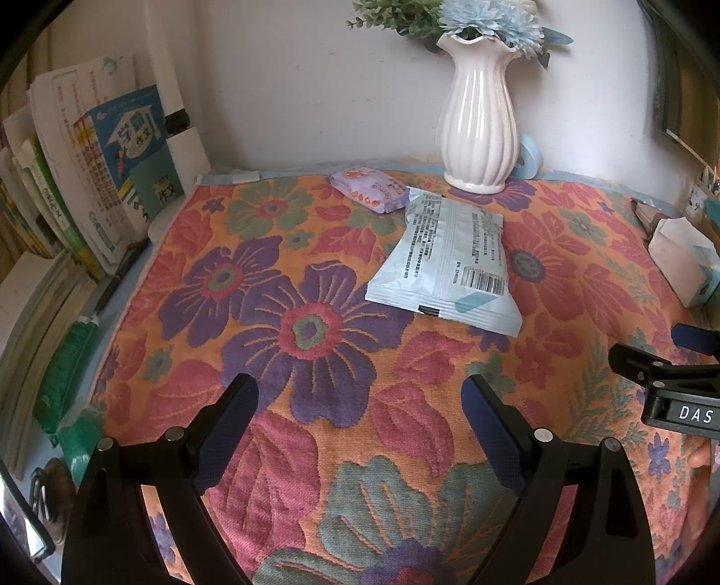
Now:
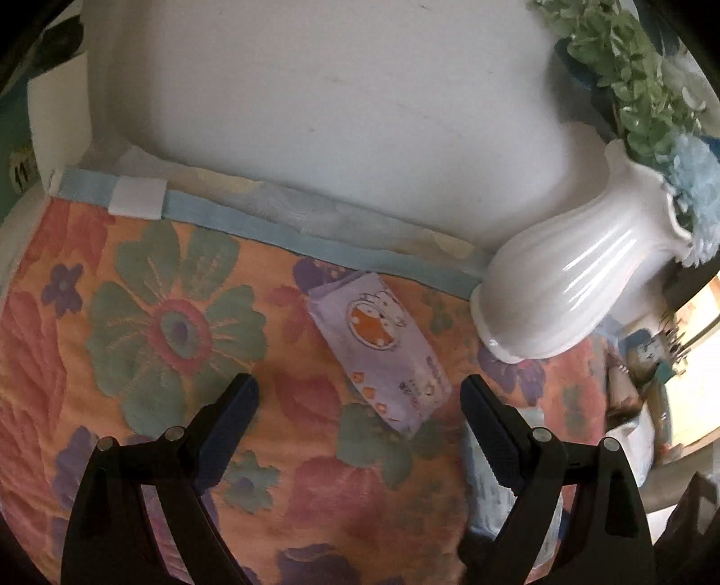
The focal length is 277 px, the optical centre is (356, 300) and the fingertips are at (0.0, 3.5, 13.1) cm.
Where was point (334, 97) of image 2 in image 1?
[322, 112]
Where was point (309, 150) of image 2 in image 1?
[324, 142]
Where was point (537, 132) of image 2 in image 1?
[430, 72]
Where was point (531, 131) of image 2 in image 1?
[426, 74]
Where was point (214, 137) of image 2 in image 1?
[273, 154]
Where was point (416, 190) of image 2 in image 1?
[390, 138]
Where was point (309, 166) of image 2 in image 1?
[328, 150]
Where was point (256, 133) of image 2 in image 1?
[295, 144]
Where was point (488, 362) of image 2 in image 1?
[477, 199]
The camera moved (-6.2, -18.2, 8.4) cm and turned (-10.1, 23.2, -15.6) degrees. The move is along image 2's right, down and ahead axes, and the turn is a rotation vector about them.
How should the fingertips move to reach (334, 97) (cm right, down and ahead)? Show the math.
Match in image 1: (322, 112)
Lens distortion: too large to triangulate
Estimated depth ≈ 14.2 cm
Right of the camera ≈ -1.4 cm
Down from the camera ≈ -13.0 cm
From the fingertips = (right, down, depth) − fingertips = (-1.4, -13.0, 14.2) − (0.0, 3.5, 13.1) = (-1.4, -16.5, 1.1) cm
Would closing now pinch that exact spot? no
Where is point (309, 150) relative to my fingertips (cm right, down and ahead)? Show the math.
Match in image 1: (324, 142)
Lens distortion: too large to triangulate
Estimated depth ≈ 17.5 cm
Right of the camera ≈ -3.4 cm
Down from the camera ≈ -10.7 cm
From the fingertips = (right, down, depth) − fingertips = (-3.4, -10.7, 17.5) − (0.0, 3.5, 13.1) = (-3.4, -14.2, 4.4) cm
Would closing now pinch that exact spot? no
